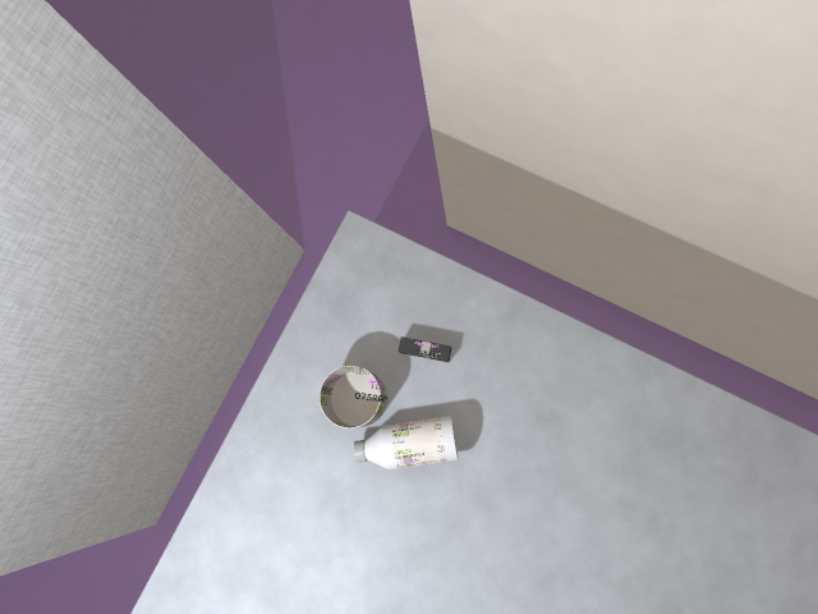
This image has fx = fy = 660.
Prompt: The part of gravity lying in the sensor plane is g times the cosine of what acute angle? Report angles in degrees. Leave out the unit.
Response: 79

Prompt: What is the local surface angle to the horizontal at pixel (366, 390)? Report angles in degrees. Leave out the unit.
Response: 0

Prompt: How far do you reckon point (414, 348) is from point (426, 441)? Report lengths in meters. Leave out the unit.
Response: 0.135

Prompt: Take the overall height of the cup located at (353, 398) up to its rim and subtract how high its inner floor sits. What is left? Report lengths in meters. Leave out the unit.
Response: 0.067

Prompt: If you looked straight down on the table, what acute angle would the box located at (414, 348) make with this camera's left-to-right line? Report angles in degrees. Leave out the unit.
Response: 11

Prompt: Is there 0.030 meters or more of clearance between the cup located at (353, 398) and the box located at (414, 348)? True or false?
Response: true

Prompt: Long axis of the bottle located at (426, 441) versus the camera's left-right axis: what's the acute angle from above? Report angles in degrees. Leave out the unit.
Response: 8

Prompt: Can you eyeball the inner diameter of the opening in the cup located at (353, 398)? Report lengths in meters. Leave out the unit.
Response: 0.083

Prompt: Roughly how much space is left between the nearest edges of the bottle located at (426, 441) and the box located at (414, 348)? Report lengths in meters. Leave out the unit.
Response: 0.077

